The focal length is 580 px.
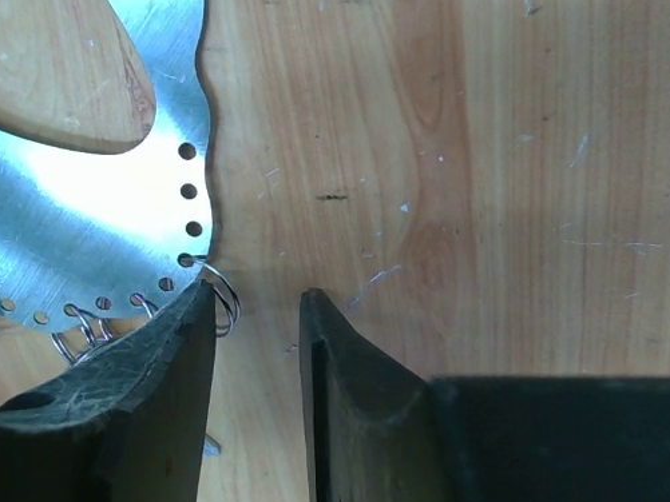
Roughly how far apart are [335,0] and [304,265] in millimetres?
63

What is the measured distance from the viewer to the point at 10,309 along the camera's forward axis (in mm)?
153

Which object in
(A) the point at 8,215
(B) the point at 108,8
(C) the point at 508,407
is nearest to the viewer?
(C) the point at 508,407

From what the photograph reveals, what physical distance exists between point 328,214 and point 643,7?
0.253 feet

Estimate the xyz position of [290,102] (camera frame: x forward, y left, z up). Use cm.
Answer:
(12.8, 1.0, 3.4)

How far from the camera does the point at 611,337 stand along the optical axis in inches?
5.99

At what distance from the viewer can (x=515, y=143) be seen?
0.427ft

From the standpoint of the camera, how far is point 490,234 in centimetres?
14.1

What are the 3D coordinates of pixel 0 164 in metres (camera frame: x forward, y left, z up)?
(0.133, 0.083, 0.021)

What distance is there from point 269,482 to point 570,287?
4.29 inches

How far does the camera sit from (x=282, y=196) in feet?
0.454

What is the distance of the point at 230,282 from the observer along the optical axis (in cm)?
15.0

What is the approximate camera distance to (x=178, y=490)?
0.319 feet

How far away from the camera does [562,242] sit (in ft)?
0.462

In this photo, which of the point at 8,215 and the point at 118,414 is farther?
the point at 8,215

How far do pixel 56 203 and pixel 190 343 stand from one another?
0.192ft

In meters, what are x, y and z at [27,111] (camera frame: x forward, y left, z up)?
(0.131, 0.075, 0.034)

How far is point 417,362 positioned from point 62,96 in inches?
4.47

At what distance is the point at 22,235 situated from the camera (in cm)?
14.2

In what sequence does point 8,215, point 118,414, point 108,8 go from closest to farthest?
point 118,414 → point 108,8 → point 8,215

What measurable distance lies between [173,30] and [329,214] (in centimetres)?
5.5

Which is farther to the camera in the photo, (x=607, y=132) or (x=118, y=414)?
(x=607, y=132)

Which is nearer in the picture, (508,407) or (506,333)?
(508,407)
